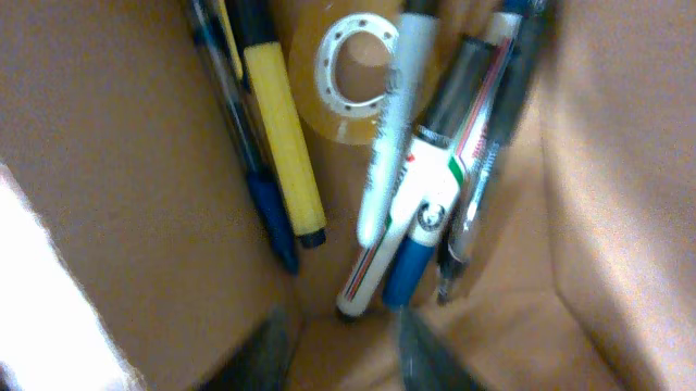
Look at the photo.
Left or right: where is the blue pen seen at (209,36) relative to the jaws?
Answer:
Should be left.
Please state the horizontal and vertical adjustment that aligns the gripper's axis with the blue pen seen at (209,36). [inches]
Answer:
It's 2.1 inches to the left and 2.8 inches up.
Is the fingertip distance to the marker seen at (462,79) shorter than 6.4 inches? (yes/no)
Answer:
Yes
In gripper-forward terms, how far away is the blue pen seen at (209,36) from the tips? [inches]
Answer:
It's 3.1 inches.
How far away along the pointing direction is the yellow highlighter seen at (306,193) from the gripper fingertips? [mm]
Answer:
I'd say 59 millimetres.
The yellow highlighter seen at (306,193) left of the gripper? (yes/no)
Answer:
Yes
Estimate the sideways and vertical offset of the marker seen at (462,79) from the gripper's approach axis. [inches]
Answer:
The in-plane displacement from the gripper axis to the marker seen at (462,79) amounts to 1.6 inches to the right and 2.2 inches up.
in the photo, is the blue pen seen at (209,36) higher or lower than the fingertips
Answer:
In the photo, the blue pen seen at (209,36) appears higher than the fingertips.
